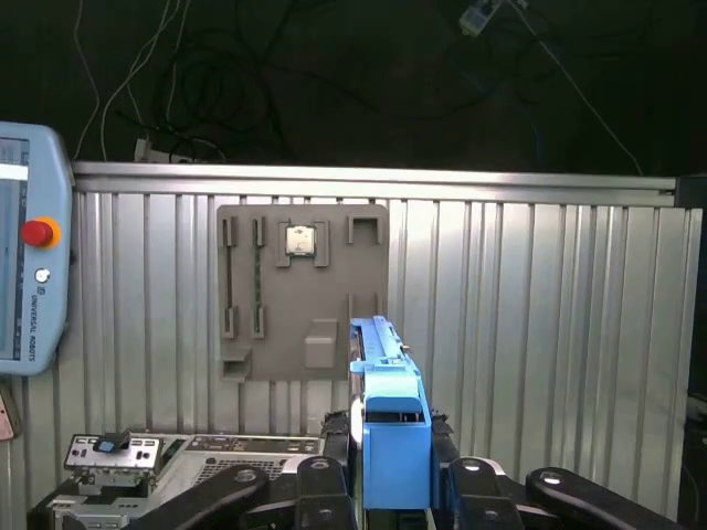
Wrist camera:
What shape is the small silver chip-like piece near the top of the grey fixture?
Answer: It is roughly square.
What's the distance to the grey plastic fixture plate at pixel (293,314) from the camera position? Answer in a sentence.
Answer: Measured from the camera, the grey plastic fixture plate at pixel (293,314) is 53.9 centimeters away.
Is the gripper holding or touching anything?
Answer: The black gripper arms are on either side of a bright blue part, but it isn't clear whether that is a held object or part of the gripper.
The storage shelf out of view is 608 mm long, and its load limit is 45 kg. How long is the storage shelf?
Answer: The storage shelf is 608 mm long.
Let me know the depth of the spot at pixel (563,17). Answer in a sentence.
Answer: The spot at pixel (563,17) appears at a camera distance of 128.4 centimeters.
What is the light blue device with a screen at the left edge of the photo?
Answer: It is a Universal Robots teach pendant, a handheld control panel for a robot.
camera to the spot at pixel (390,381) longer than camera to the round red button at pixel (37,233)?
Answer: no
